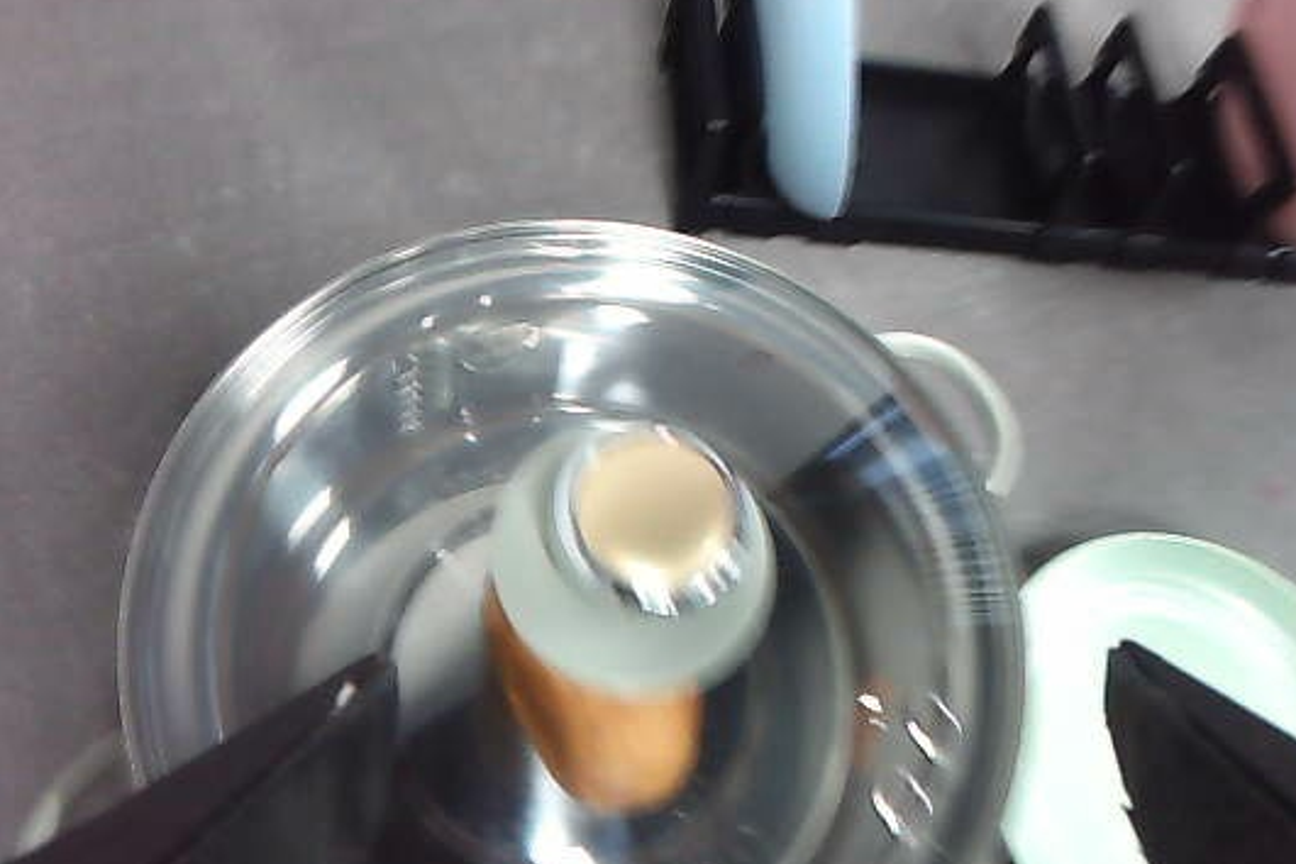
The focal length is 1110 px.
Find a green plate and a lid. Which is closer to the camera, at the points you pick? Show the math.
Green plate: at (1194, 601), depth ≈ 52.4 cm
Lid: at (826, 760), depth ≈ 39.6 cm
Comparison: 39.6 < 52.4
Closer: lid
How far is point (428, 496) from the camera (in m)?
0.382
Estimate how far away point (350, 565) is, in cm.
36.4
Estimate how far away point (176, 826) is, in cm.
8.7
